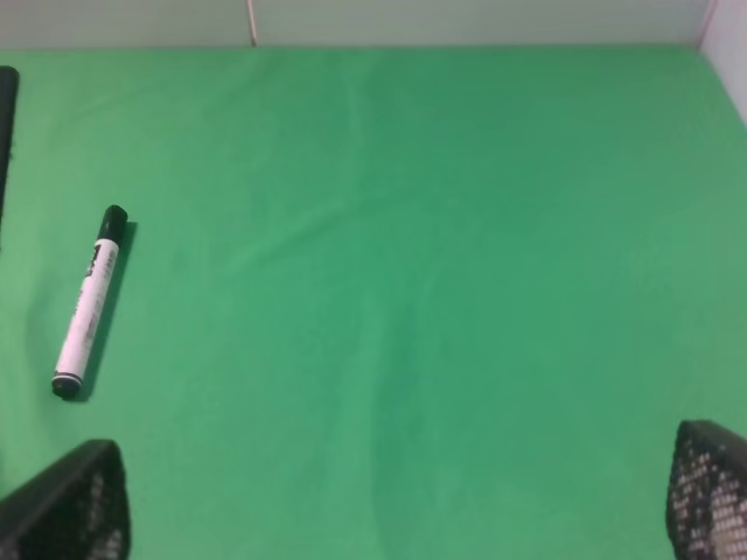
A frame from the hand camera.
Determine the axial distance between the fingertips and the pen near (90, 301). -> That'd be 302 millimetres.
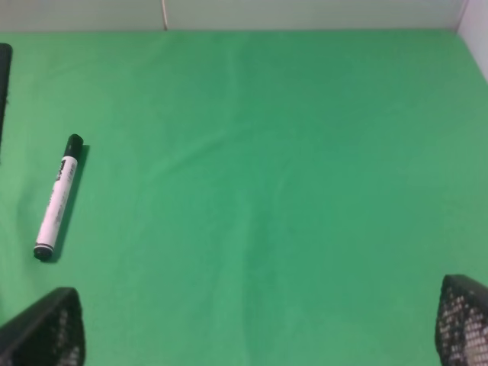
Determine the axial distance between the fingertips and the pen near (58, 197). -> That'd be 302 millimetres.
